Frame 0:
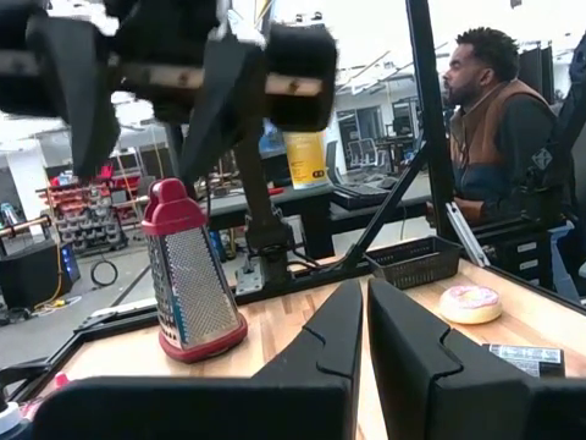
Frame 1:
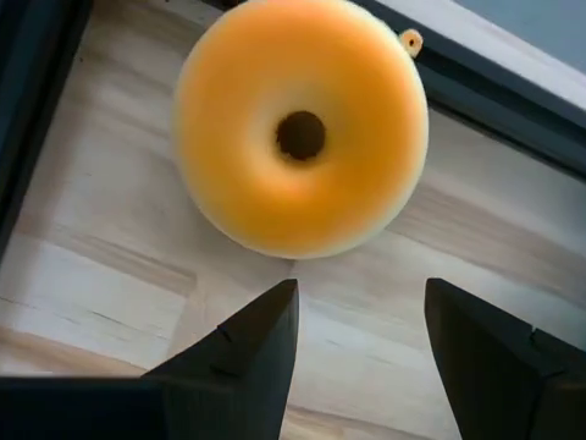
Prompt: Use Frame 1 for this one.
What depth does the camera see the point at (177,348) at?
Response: About 0.156 meters.

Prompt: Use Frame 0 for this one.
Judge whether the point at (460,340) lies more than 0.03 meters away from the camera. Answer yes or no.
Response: Yes.

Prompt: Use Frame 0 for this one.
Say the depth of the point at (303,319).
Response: About 0.640 meters.

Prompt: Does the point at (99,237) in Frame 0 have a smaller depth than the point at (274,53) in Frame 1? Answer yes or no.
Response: No.

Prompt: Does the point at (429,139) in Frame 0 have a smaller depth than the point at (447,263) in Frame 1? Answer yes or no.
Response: No.

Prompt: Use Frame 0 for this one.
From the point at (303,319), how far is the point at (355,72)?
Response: About 4.033 meters.

